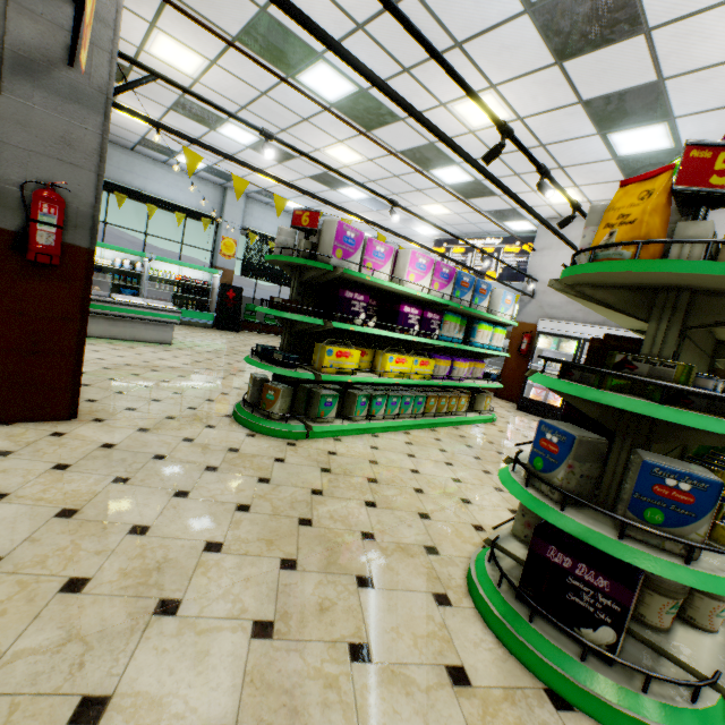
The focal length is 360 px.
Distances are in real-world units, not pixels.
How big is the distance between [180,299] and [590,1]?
12640 millimetres

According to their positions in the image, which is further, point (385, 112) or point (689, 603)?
point (385, 112)

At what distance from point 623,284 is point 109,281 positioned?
42.3ft

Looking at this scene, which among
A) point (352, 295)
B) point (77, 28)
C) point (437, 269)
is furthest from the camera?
point (437, 269)

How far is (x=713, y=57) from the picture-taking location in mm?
3986

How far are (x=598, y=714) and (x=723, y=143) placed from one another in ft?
8.22

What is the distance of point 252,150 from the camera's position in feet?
29.9

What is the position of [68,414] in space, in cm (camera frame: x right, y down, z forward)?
(-267, 47, 329)

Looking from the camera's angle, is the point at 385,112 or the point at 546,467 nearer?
the point at 546,467

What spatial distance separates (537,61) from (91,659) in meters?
6.65

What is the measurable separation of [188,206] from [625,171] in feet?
40.4

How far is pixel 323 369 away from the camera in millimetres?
4102

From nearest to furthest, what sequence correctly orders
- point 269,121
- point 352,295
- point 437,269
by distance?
point 352,295 < point 437,269 < point 269,121

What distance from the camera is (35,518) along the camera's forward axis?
2.02m

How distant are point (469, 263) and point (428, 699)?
12687mm

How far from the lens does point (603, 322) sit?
8547 millimetres

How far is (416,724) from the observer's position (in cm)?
136

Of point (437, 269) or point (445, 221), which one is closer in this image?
point (437, 269)

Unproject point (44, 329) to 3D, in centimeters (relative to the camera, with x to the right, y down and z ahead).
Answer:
(-268, -28, 305)

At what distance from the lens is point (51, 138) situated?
2828 millimetres

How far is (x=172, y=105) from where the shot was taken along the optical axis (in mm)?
7652

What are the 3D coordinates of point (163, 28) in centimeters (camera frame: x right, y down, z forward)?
(-293, -491, 534)

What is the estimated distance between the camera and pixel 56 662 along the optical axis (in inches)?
52.1
